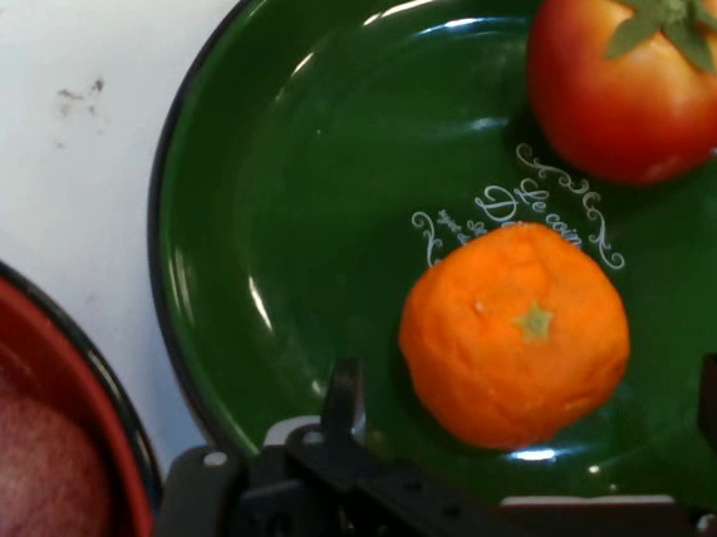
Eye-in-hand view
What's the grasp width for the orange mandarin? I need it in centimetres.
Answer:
6.1 cm
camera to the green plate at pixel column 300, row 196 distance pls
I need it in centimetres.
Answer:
25.8 cm
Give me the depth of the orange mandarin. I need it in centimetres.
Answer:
19.4 cm
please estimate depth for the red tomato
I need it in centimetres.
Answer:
20.8 cm
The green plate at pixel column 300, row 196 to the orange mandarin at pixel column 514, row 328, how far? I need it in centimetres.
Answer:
9.7 cm
